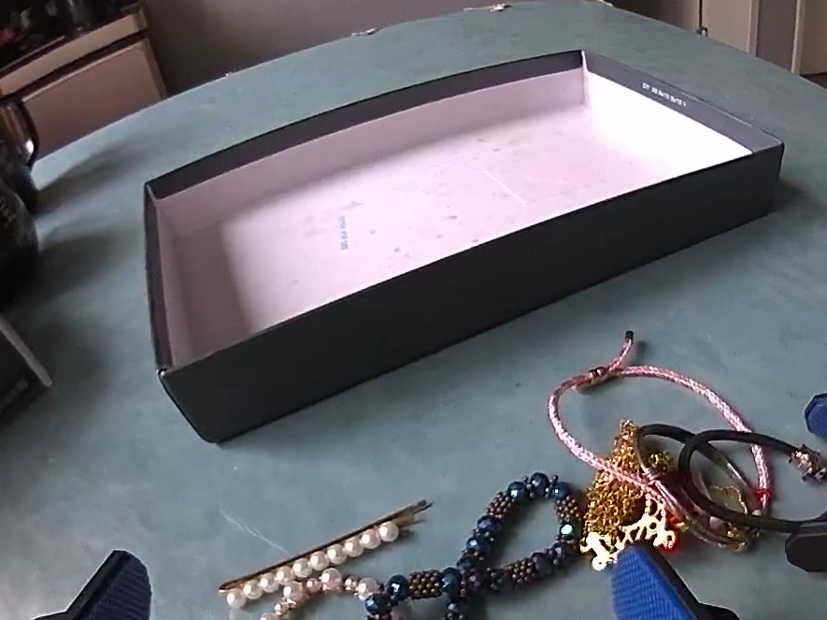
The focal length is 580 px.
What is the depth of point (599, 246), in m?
0.207
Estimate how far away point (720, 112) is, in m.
0.236
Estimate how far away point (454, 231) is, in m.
0.260
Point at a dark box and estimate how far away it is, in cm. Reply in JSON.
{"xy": [352, 240], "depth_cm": 26.9}
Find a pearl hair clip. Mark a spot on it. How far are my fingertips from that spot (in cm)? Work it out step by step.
Where the fingertips would meet: at (380, 543), depth ≈ 13.1 cm
Pearl hair clip: at (389, 527), depth ≈ 16.7 cm
Forward = object depth − fingertip depth = 16.7 − 13.1 = 3.6 cm
Right of the fingertips ≈ 0.3 cm
Down from the fingertips ≈ 0.5 cm
Distance = √(forward² + right² + down²) = √(3.6² + 0.3² + 0.5²) = 3.6 cm
